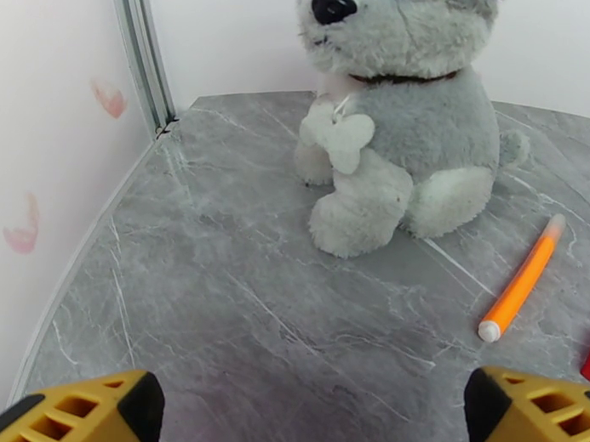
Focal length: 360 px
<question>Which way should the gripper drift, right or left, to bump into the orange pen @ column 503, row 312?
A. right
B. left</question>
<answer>A. right</answer>
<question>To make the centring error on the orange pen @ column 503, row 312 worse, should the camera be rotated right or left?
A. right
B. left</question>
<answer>B. left</answer>
